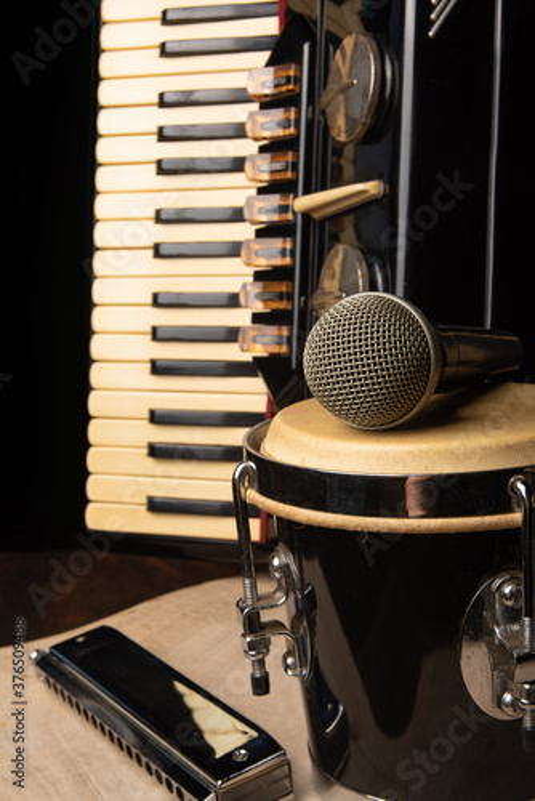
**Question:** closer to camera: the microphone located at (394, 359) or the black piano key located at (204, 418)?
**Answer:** the microphone

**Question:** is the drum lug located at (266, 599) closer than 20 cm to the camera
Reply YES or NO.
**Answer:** NO

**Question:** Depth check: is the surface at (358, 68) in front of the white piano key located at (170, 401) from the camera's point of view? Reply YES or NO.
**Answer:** YES

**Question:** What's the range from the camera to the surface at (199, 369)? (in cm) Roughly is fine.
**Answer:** about 73 cm

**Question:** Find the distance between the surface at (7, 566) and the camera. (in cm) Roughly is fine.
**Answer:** about 80 cm

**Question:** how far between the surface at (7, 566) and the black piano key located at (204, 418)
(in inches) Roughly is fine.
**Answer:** about 7 in

